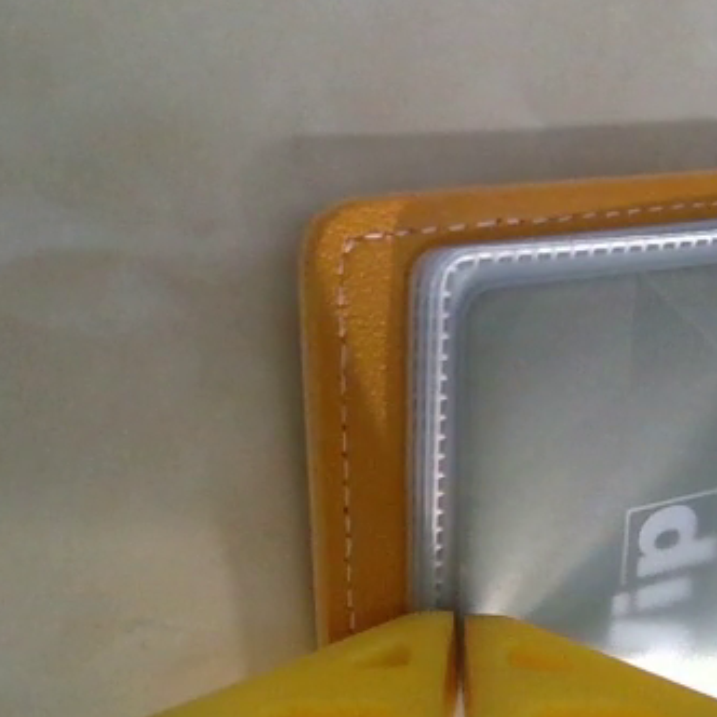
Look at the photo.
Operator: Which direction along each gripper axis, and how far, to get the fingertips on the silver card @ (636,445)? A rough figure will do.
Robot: 2 centimeters to the right, 2 centimeters up, 1 centimeter forward
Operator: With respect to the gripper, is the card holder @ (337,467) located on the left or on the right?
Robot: left
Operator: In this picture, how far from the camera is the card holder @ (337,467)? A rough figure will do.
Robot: about 8 centimeters
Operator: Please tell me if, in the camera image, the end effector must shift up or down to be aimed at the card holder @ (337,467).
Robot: up
